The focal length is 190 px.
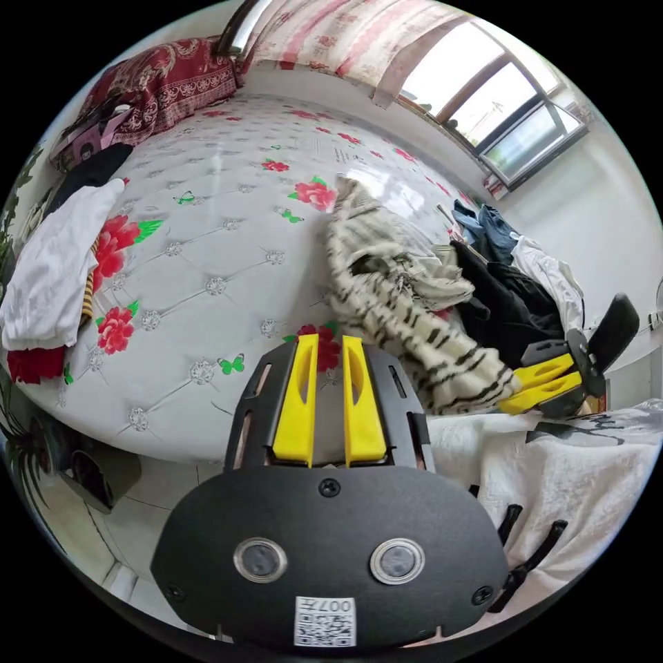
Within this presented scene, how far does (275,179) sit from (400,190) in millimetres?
568

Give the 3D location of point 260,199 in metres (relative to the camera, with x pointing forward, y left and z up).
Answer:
(0.359, 0.164, 0.314)

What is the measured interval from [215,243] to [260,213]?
0.388ft

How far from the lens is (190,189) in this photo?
306mm

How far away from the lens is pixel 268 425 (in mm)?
68

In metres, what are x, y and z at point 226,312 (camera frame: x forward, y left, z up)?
(0.275, 0.165, 0.039)

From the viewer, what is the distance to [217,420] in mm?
223

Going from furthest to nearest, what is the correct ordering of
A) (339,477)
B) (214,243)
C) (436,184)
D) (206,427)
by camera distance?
(436,184) > (214,243) > (206,427) > (339,477)

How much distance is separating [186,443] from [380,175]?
1052mm

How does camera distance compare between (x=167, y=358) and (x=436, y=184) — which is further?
(x=436, y=184)

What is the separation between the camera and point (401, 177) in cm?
76.0

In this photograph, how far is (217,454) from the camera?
21.0cm

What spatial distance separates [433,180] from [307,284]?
1.462 meters

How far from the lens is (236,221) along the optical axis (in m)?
0.321

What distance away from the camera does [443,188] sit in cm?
104.7

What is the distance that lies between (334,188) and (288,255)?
332 mm

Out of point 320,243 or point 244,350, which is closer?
point 244,350

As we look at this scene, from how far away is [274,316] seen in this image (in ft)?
0.993

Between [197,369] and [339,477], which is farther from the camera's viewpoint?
[197,369]

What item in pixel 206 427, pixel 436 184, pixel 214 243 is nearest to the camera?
pixel 206 427

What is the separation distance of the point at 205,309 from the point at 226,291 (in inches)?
1.81

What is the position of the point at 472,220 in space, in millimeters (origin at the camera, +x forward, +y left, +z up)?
(767, -750, 625)

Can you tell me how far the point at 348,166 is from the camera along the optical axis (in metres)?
0.592
